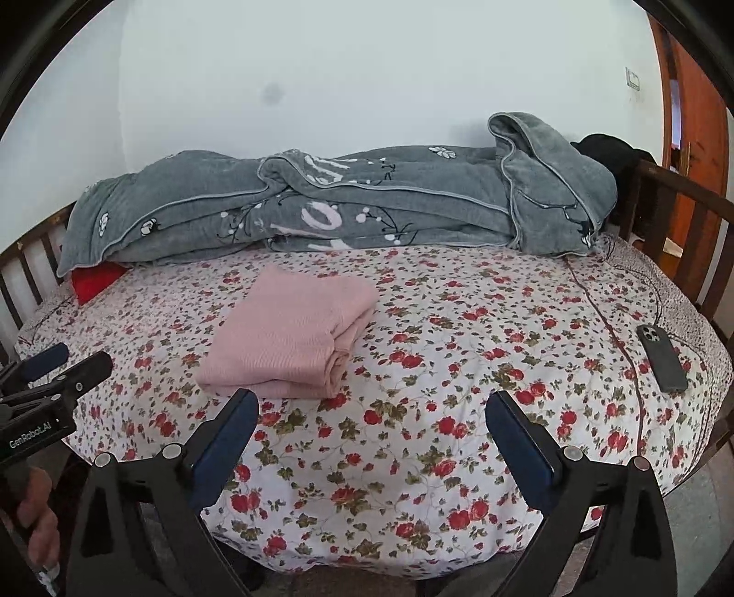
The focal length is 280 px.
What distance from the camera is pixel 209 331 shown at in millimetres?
422

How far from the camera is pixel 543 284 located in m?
0.483

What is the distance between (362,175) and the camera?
663 mm

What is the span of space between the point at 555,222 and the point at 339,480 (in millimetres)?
654

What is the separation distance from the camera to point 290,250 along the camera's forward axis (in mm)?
669

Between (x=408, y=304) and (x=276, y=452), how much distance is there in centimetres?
29.4

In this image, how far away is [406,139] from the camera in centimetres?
80.6

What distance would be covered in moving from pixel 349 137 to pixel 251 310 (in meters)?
0.732

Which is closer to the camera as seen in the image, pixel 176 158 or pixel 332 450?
pixel 332 450

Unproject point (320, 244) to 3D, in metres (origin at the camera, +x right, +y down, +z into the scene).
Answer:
(-0.121, -0.161, 0.651)

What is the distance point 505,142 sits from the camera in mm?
583

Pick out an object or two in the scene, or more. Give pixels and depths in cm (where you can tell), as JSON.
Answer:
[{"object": "dark phone", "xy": [663, 358]}, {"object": "bunched grey blanket", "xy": [349, 202], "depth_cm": 62.5}]

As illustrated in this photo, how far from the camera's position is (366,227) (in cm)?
63.1

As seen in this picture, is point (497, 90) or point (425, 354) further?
point (497, 90)

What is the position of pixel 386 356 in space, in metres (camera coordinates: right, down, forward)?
(0.018, 0.053, 0.343)

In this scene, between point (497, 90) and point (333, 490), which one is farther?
point (497, 90)

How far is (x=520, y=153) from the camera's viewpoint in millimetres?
558

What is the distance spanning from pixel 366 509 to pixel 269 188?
71.1cm
